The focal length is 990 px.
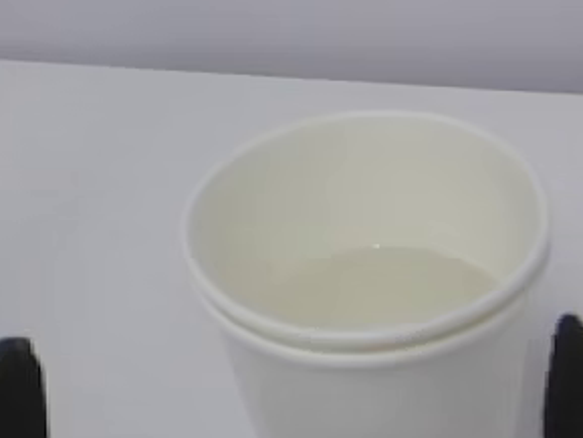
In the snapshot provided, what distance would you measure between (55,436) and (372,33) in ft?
0.737

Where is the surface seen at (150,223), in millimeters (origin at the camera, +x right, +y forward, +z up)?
(-51, 355, -1)

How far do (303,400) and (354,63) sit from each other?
0.276 m

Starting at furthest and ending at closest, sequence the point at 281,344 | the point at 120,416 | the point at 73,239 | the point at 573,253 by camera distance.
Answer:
the point at 73,239 > the point at 573,253 > the point at 120,416 > the point at 281,344

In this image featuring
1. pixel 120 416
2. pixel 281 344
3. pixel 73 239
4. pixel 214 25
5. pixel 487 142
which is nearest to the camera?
pixel 281 344

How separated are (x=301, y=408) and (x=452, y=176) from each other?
2.73 inches

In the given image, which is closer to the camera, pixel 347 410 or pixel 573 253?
pixel 347 410

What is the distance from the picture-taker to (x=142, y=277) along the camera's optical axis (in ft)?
1.081

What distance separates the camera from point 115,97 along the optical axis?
1.429 ft

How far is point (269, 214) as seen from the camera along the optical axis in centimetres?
22.5

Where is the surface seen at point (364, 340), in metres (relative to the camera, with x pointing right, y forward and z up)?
(0.012, 0.163, -0.020)

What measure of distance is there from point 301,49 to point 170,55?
2.65 inches

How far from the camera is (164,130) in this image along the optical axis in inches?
16.02

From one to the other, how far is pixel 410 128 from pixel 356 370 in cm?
7.5

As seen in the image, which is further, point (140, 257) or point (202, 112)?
point (202, 112)

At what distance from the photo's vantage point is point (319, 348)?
167mm

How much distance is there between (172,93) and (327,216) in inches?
8.47

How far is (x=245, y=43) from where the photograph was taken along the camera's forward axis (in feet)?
1.468

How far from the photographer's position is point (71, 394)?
29.0 centimetres

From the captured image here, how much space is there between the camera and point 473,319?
0.164 meters

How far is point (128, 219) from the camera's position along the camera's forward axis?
359 mm

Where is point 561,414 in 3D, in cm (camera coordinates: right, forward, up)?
(3.1, 11.5, -2.2)

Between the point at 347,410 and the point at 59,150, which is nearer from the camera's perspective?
the point at 347,410
